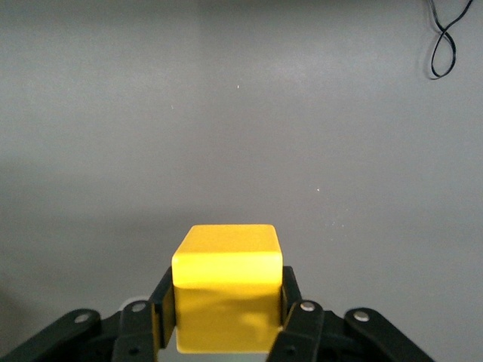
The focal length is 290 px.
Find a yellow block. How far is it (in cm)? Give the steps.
Pixel: (227, 265)
Endpoints: (174, 288), (280, 288)
Size in the image = 280 - 174 = 106 px
Actual size: about 4.7 cm
Depth = focal length * actual size / size in the image = 290 * 4.7 / 106 = 12.9 cm
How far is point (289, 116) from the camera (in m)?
0.515
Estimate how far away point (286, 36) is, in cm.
48.9
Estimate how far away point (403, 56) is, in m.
0.488
